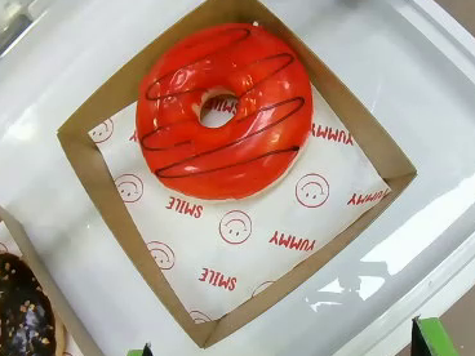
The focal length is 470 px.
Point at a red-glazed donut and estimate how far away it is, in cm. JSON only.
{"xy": [231, 161], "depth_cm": 21.8}
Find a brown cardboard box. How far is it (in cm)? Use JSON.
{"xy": [234, 4], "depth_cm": 24.1}
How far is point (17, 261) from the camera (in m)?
0.240
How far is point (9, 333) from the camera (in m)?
0.227
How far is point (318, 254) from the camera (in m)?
0.226
